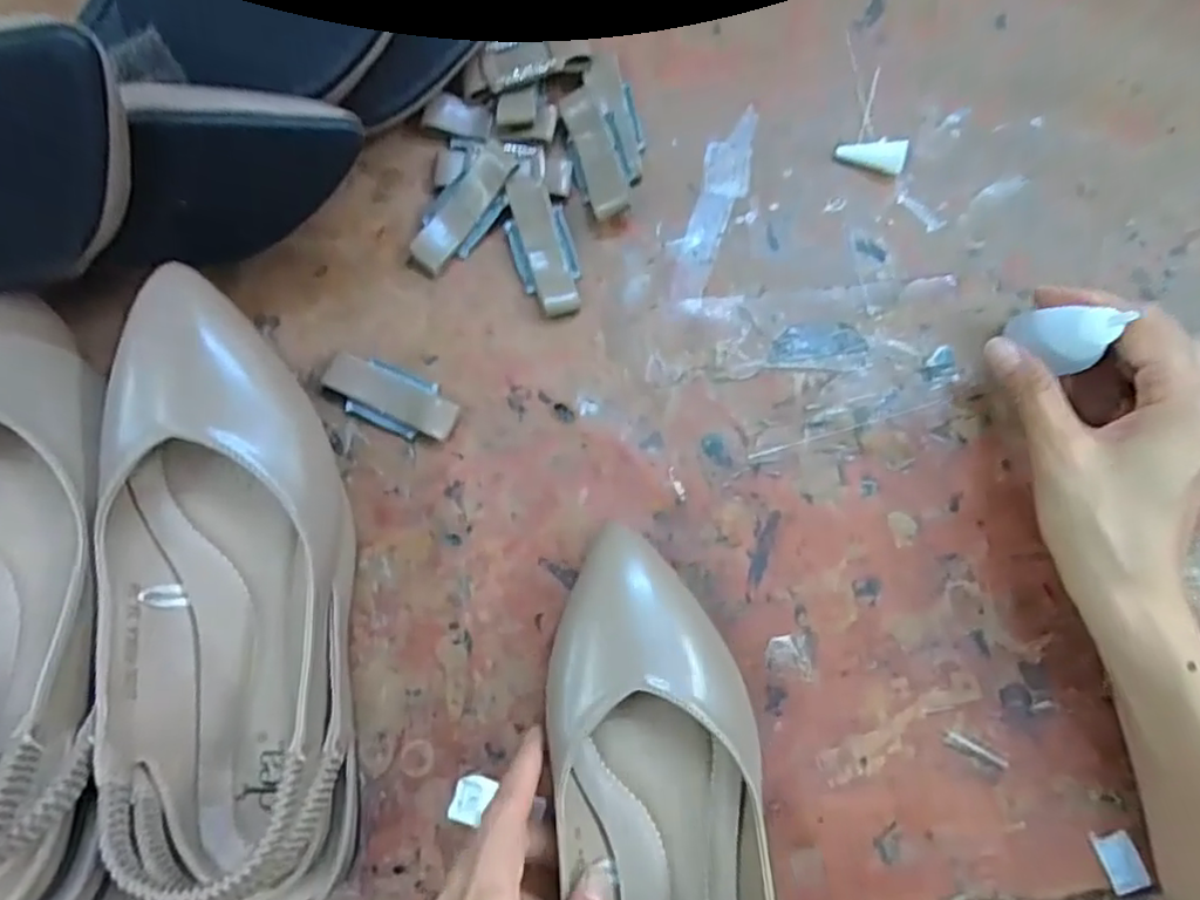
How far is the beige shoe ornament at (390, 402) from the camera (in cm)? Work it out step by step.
Edge pixels: (323, 373), (454, 424)
True size ≈ 6.7 cm
Size in the image = sqrt((454 - 323)^2 + (424 - 373)^2) = 141 px
Focal length ≈ 730 px
Distance = focal length * true size / size in the image = 730 * 6.7 / 141 = 34.7 cm
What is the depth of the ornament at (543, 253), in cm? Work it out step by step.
Edge pixels: (519, 172), (564, 316)
True size ≈ 7.2 cm
Size in the image = sqrt((564 - 519)^2 + (316 - 172)^2) = 151 px
Distance = focal length * true size / size in the image = 730 * 7.2 / 151 = 34.8 cm
